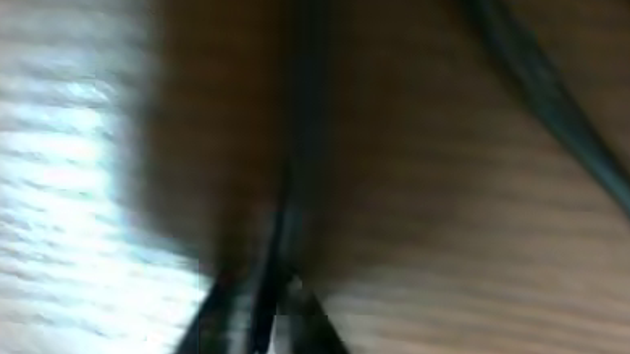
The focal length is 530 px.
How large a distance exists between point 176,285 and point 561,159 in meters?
0.07

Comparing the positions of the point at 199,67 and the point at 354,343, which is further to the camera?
the point at 354,343

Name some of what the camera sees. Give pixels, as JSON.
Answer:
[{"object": "black cable", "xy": [298, 92]}]

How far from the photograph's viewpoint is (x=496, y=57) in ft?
0.26

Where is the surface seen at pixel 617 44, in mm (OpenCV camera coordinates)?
(44, -20, 82)

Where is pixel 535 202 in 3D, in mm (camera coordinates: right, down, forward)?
(36, 4, 93)

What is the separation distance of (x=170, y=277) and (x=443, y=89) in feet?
0.18

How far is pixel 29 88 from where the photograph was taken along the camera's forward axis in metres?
0.07

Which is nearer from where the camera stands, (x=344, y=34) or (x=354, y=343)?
(x=344, y=34)

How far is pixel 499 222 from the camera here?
9.4 centimetres

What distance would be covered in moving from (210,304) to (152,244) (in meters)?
0.02

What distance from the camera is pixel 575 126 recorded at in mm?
87

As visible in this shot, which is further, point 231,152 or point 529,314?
point 529,314

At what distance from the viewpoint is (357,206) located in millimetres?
90

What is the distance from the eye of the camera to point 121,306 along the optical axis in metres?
0.10

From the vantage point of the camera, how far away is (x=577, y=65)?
82mm

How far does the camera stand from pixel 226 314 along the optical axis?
8.4 centimetres

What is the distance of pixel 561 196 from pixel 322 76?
0.04 meters
